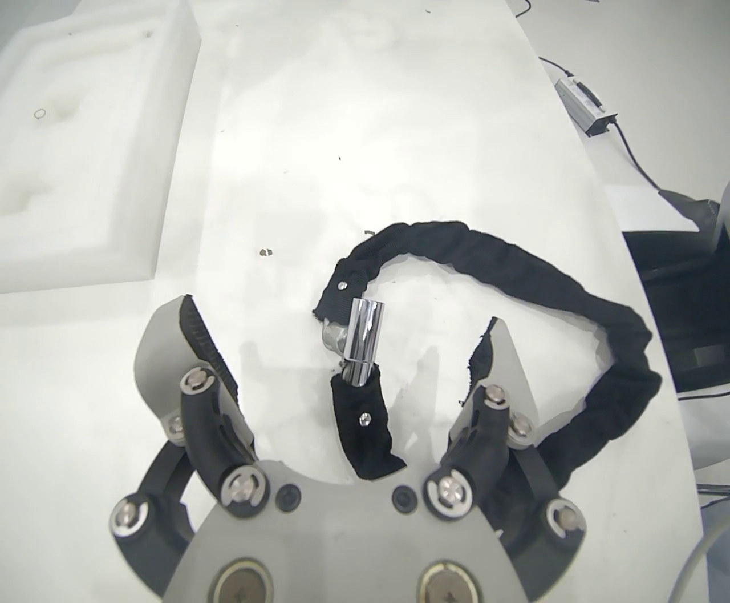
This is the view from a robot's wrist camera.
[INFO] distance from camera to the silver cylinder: 5.9 inches
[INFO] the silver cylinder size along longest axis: 1.9 inches
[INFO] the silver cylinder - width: 0.7 inches
